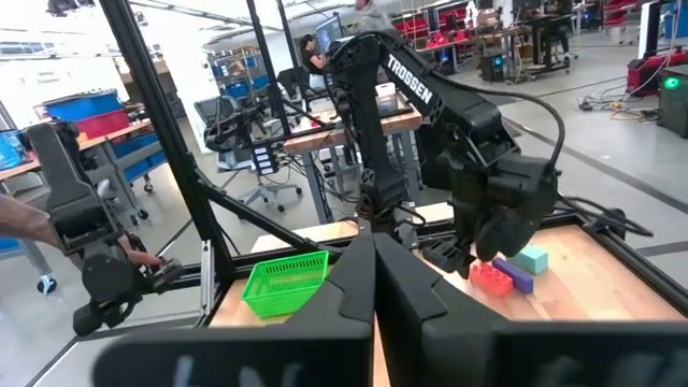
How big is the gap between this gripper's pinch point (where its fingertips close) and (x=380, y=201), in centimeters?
55.9

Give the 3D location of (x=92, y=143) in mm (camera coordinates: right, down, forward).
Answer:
(-2334, -440, 3232)

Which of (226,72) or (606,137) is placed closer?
(606,137)

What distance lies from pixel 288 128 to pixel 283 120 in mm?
55

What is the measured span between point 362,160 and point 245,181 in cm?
331.4

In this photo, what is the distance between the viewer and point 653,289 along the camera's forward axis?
1.578 ft

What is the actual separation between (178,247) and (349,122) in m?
2.835

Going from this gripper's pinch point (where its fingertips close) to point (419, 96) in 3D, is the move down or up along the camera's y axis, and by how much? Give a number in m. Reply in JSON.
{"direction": "up", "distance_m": 0.150}

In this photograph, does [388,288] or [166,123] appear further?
[166,123]

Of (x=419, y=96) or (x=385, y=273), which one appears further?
(x=419, y=96)

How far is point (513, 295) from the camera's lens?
53.4 centimetres

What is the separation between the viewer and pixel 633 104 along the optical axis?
11.705ft

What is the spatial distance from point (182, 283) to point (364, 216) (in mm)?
438

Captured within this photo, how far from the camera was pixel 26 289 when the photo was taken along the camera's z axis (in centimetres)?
290.7

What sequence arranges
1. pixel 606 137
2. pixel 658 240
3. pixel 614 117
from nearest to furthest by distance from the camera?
pixel 658 240
pixel 606 137
pixel 614 117

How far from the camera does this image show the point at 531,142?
335.2cm

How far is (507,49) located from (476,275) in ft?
19.492

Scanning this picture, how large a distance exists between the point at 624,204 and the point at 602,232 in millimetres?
1977

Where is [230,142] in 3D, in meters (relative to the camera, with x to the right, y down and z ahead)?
(-0.659, -0.283, 2.049)

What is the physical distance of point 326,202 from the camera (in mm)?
2074

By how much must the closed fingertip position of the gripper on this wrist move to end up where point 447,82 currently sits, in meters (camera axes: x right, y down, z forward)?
(0.132, -0.166, 0.363)

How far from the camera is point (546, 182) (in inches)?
15.80

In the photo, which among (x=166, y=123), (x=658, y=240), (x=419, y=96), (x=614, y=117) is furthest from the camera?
(x=614, y=117)

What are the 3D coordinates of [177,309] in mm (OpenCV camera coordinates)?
(-1037, 746, 2182)

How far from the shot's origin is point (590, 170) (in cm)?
259.9

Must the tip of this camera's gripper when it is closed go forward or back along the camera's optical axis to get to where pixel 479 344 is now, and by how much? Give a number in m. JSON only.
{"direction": "back", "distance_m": 0.068}

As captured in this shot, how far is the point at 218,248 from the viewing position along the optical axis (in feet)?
2.439
